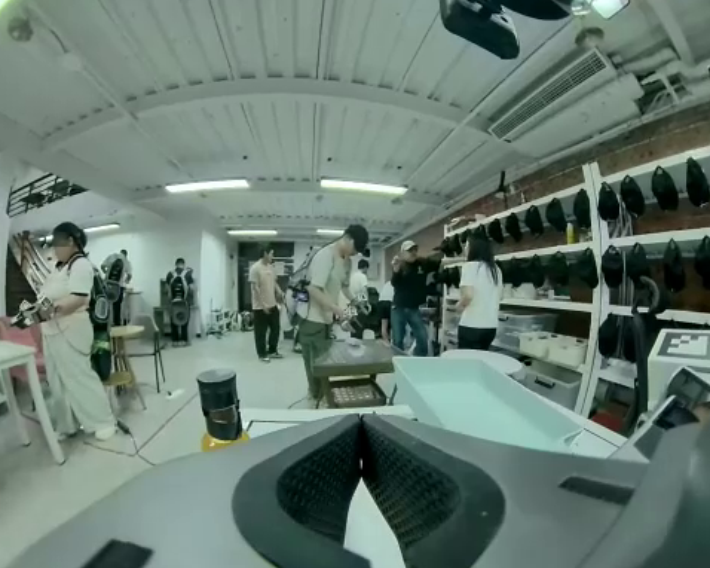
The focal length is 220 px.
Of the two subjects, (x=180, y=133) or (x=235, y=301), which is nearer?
(x=180, y=133)

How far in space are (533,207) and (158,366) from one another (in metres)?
4.958

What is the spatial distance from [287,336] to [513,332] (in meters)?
4.343

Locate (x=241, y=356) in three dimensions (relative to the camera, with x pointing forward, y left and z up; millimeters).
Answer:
(3512, 1974, -1216)

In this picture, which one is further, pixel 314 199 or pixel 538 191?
pixel 314 199

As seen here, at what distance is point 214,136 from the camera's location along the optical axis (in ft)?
7.768

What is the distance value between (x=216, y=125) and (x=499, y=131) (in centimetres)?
318.0

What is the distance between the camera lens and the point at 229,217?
511.3 centimetres

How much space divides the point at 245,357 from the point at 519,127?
4.819m

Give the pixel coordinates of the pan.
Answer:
[477, 396]

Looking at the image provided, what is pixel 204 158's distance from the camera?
2787 millimetres

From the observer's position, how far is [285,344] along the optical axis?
4.394m

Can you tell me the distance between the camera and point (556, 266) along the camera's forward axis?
4.802ft

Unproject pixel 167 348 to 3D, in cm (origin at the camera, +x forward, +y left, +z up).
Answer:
(349.4, 364.9, -116.7)

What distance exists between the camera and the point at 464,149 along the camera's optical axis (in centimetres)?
278.3

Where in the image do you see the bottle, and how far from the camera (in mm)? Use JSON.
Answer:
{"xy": [220, 409], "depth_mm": 160}

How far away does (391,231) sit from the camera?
5.512 m

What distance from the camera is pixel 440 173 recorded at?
353.5 cm

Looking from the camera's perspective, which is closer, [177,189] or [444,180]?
[177,189]
